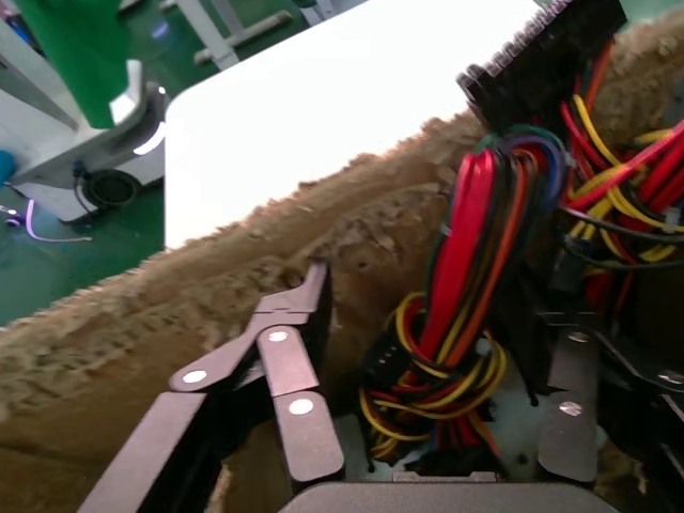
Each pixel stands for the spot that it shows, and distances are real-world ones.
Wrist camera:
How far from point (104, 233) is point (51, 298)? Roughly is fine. about 1 foot
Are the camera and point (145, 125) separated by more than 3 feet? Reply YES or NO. YES
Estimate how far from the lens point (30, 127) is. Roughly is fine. about 5 feet
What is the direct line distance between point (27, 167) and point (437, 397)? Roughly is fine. about 6 feet
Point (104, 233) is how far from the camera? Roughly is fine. about 6 feet
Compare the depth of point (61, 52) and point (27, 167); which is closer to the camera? point (61, 52)
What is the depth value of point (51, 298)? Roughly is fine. about 6 feet
